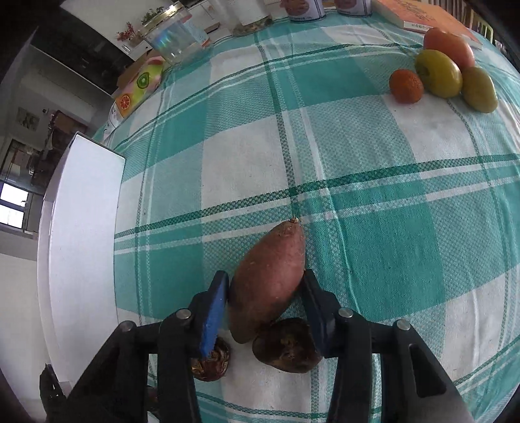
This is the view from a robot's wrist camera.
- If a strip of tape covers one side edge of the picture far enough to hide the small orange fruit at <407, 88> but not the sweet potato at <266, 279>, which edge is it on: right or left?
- right
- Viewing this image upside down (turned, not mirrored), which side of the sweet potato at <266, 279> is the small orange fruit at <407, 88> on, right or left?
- left
